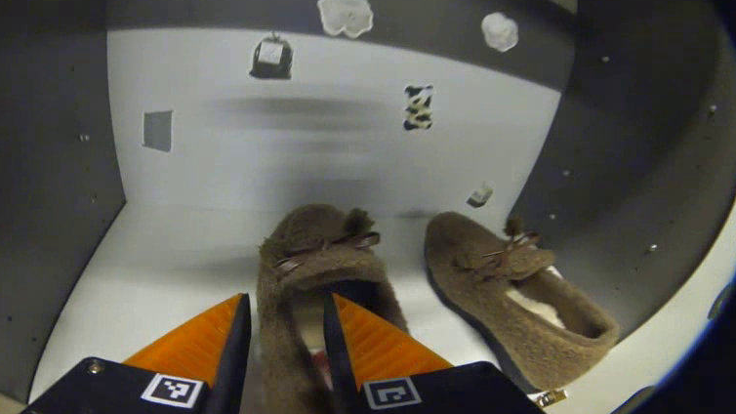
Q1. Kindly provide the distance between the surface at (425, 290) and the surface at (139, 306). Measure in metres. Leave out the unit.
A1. 0.224

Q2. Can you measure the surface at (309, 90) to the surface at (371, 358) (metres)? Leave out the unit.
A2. 0.222

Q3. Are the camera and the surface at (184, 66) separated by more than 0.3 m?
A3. No.

